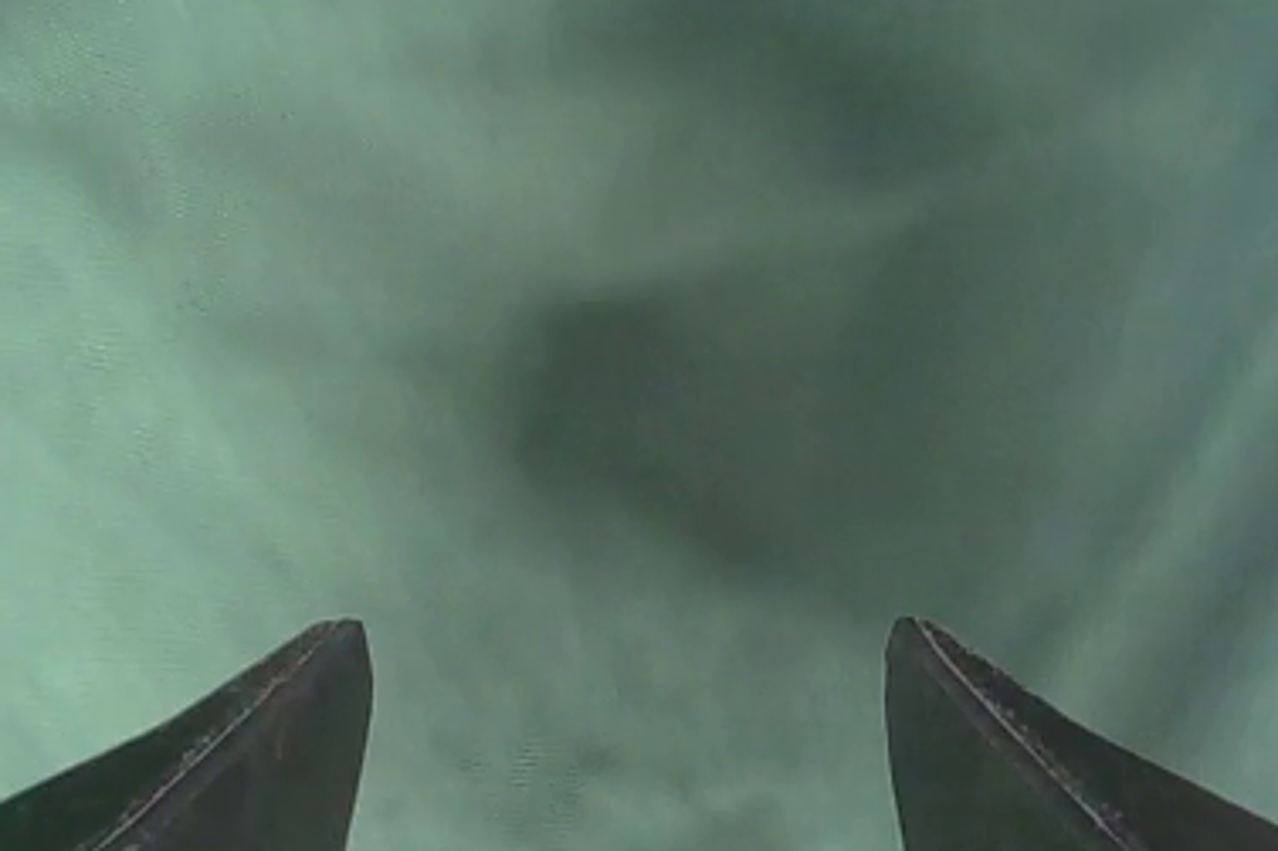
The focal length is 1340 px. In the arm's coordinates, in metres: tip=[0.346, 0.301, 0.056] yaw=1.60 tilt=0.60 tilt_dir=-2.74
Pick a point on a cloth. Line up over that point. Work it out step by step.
Cloth: pixel (615, 174)
Going straight down, the gripper lands at: (693, 535)
Error right in the picture ≈ -0.011 m
Error up in the picture ≈ 0.048 m
Picture right, in the arm's axes = (cos(yaw), sin(yaw)) = (cos(1.60), sin(1.60)) = (-0.029, 1.000)
Picture up, in the arm's axes = (-sin(yaw), cos(yaw)) = (-1.000, -0.029)
Move = error right × picture right + error up × picture up = -0.011 × (-0.029, 1.000) + 0.048 × (-1.000, -0.029) = (-0.048, -0.012) m
Target = tip + move = (0.346, 0.301) + (-0.048, -0.012) = (0.298, 0.289) m
Length of the move = √((-0.048)² + (-0.012)²) = 0.049 m
Lined up to begin with (within 0.02 m)? 0.049 ≥ 0.02, so no
